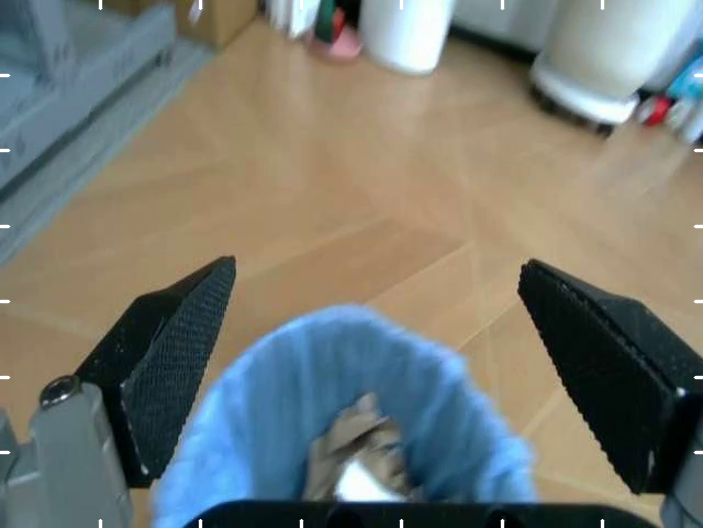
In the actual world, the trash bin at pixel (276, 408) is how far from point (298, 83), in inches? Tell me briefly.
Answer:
My estimate is 39.3 inches.
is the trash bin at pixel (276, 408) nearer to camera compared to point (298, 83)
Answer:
Yes.
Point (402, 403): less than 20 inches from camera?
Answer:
Yes.
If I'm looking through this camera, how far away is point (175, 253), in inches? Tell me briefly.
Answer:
That's 25.6 inches.
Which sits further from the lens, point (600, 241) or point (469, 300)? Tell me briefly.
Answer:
It's point (600, 241).
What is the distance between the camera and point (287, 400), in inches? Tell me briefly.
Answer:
12.4 inches from the camera.
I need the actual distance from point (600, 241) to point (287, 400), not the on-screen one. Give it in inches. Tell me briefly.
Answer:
Approximately 39.7 inches.
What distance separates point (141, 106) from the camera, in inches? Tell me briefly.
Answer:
Roughly 35.3 inches.
